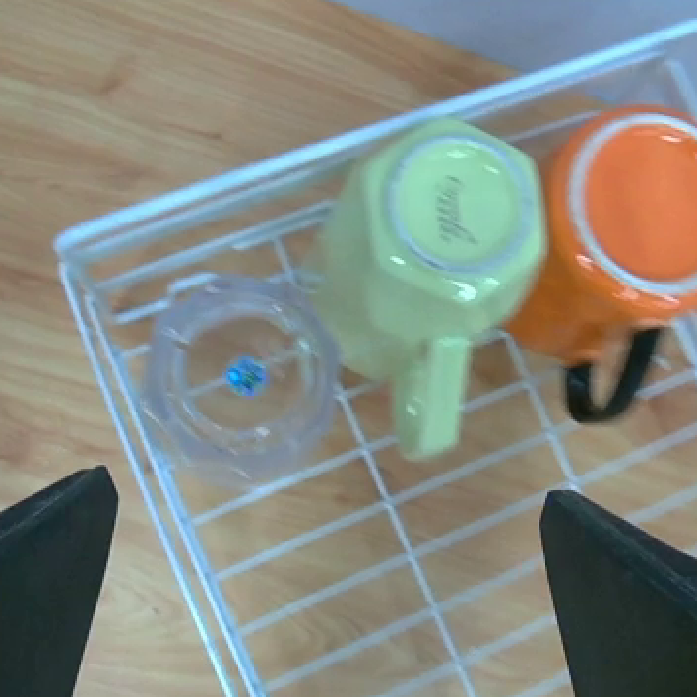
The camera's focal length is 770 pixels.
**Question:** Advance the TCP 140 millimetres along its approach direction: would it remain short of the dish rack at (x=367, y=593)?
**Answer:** no

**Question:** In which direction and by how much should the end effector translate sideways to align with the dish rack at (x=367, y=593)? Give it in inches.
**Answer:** I'd say 0.7 inches right.

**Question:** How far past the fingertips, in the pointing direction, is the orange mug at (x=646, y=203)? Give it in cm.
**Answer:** About 15.9 centimetres, forward only.

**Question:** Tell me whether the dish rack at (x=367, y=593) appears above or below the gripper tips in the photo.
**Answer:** The dish rack at (x=367, y=593) appears below the gripper tips in the photo.

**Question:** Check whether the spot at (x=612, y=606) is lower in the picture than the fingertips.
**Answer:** Yes.

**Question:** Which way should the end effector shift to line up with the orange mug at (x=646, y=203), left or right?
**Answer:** I'm going with right.

